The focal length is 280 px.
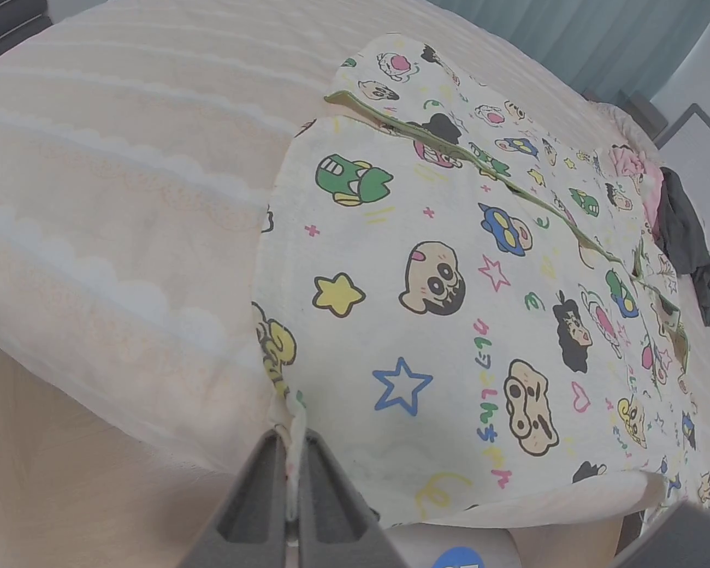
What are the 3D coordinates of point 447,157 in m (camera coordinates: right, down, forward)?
(0.071, -0.093, 0.202)

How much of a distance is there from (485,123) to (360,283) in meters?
0.274

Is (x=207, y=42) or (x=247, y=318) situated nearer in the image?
(x=247, y=318)

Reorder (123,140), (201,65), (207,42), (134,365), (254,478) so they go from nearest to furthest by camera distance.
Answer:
(254,478), (134,365), (123,140), (201,65), (207,42)

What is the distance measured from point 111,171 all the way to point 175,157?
0.136 ft

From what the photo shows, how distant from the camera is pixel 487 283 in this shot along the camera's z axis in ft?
0.520

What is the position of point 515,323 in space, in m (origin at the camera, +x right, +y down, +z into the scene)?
(0.091, 0.022, 0.154)

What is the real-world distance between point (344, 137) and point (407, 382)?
14.9cm

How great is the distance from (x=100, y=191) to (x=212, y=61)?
18.6 cm

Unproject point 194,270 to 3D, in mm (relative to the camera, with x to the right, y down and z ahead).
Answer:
(-74, -7, 118)

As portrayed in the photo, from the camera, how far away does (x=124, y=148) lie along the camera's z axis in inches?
5.19

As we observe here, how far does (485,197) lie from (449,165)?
3.3 centimetres

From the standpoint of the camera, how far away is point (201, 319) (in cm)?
11.2

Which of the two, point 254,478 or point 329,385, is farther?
point 329,385

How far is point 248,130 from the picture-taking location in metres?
0.170

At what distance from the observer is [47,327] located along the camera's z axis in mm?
89

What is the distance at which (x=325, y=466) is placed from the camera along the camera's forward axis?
0.071 metres

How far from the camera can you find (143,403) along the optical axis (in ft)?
0.341

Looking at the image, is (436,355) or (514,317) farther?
(514,317)

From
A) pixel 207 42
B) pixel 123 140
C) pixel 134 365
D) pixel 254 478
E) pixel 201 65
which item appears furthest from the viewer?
pixel 207 42

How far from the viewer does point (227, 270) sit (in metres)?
0.124

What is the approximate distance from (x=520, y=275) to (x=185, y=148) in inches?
8.88

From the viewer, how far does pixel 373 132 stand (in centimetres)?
18.7
